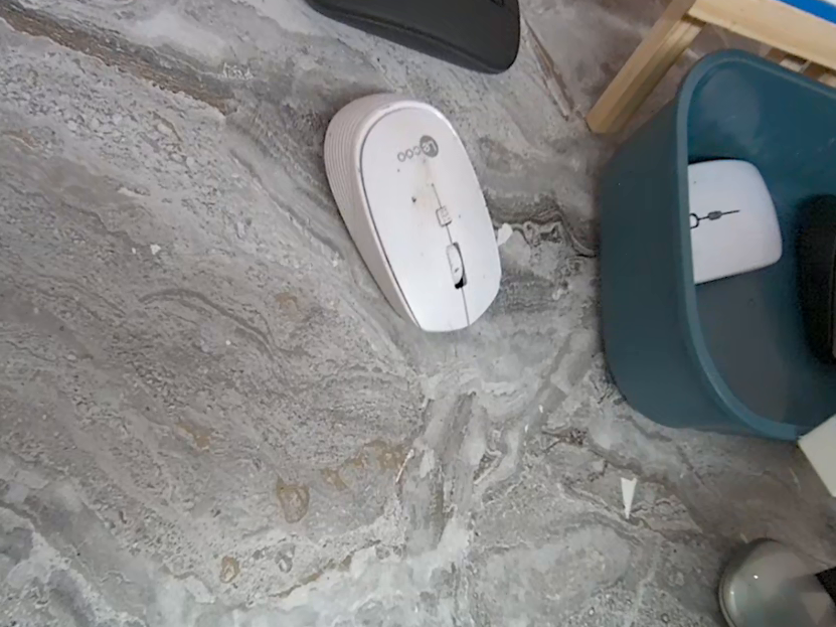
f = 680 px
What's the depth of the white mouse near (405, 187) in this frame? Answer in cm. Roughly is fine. approx. 27 cm
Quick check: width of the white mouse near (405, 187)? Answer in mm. approx. 57 mm
